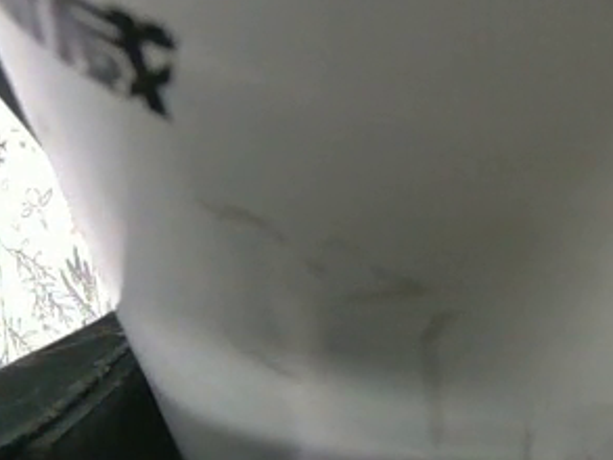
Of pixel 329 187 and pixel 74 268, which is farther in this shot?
pixel 74 268

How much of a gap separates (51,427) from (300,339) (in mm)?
29

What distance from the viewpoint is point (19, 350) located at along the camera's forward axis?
441 mm

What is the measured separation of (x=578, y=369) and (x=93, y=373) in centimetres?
5.2

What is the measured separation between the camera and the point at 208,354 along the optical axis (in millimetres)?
75

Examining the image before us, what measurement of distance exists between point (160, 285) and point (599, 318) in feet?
0.107

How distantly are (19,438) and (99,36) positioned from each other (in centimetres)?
4.0

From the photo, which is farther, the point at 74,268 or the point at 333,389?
the point at 74,268

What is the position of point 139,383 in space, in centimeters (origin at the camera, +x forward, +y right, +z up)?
(10.1, -1.7, -1.6)

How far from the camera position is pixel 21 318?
435mm

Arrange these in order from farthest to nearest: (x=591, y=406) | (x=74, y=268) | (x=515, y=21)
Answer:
(x=74, y=268) → (x=591, y=406) → (x=515, y=21)

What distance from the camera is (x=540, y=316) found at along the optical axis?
59 millimetres

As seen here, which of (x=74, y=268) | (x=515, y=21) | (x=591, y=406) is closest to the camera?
(x=515, y=21)

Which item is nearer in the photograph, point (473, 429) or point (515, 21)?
point (515, 21)

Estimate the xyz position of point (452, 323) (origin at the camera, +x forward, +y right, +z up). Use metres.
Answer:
(0.061, 0.010, -0.006)

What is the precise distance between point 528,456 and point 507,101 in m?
0.038

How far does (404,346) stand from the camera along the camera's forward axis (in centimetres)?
6.4

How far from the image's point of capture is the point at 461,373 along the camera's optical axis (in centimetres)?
6.5

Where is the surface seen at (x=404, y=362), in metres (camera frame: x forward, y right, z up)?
(0.065, 0.007, -0.009)

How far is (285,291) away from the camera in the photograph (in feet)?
0.207

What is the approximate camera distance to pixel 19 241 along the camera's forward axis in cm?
42.5

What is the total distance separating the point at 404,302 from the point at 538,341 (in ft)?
0.033

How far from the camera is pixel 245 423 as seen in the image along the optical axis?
81 mm
